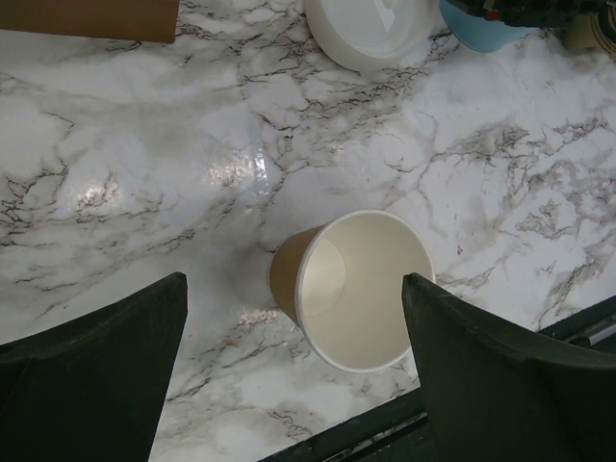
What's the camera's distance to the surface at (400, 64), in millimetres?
322 millimetres.
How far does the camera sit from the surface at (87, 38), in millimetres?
227 millimetres.
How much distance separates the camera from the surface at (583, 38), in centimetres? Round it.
39 centimetres.
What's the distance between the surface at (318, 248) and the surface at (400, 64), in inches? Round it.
7 inches.
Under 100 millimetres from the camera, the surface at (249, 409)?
Nope.
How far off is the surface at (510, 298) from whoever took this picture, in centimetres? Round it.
38 centimetres.
